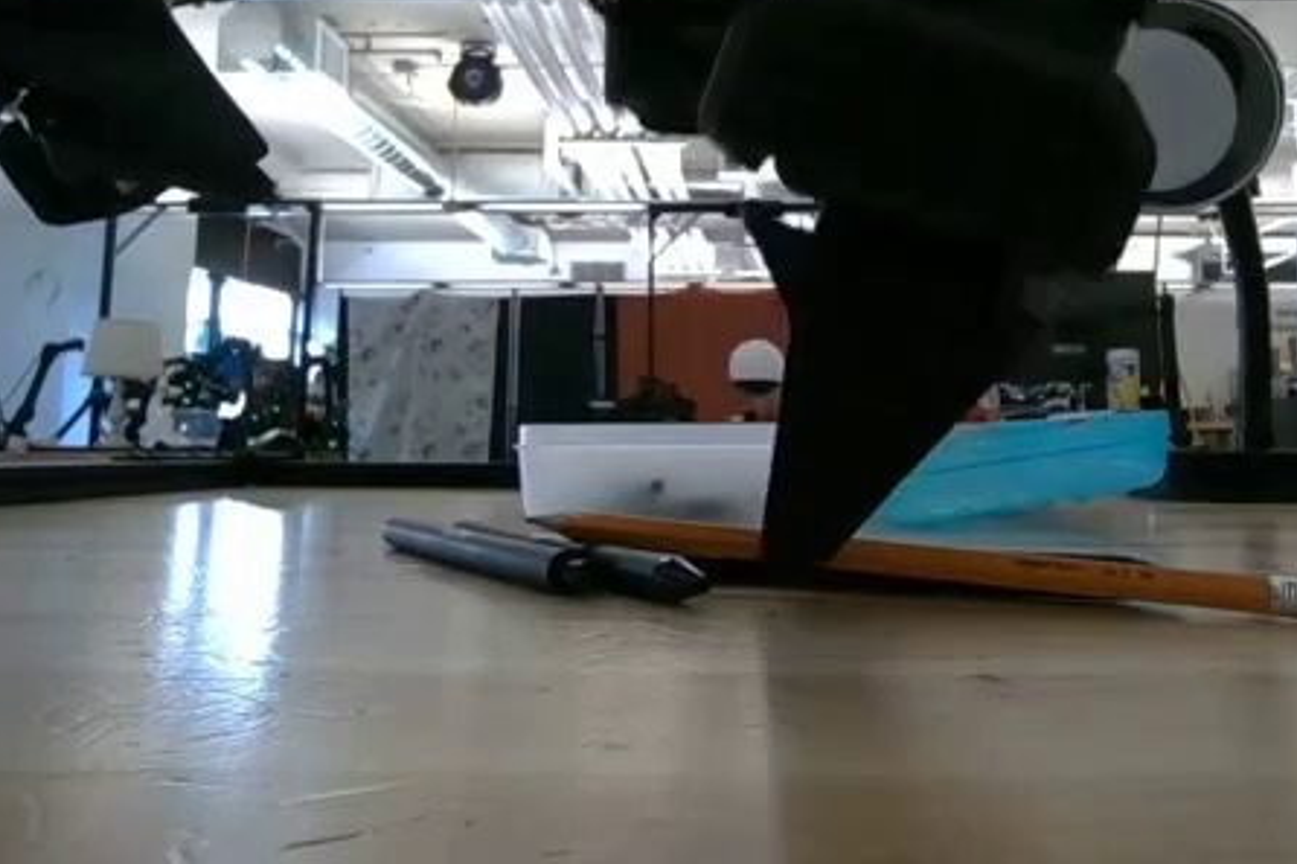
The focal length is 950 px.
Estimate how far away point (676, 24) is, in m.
0.190
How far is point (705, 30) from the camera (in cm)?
19.3
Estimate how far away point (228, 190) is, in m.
0.337
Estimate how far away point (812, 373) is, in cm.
18.7
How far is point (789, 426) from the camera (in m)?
0.190
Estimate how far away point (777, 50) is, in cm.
12.6
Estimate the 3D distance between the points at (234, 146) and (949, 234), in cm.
26.8
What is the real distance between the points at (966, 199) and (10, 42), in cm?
32.5
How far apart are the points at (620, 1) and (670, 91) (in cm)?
3.5
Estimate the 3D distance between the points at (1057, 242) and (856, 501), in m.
0.086
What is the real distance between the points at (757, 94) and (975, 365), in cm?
7.3
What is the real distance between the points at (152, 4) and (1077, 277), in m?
0.326
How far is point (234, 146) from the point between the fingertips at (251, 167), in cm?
1.4
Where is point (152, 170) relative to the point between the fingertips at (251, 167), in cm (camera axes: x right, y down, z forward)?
-3.7, 0.0, 0.3
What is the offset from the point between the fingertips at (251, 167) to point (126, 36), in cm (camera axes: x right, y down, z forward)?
-3.2, -4.0, -1.7
